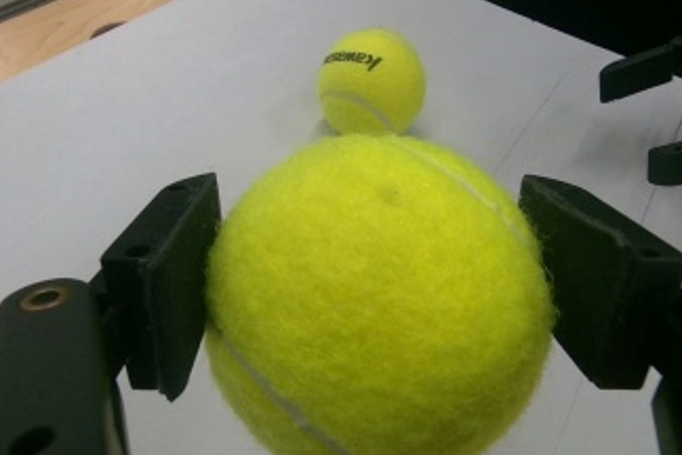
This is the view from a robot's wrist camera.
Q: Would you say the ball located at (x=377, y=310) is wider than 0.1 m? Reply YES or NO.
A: NO
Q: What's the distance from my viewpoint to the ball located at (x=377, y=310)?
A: About 7.6 cm.
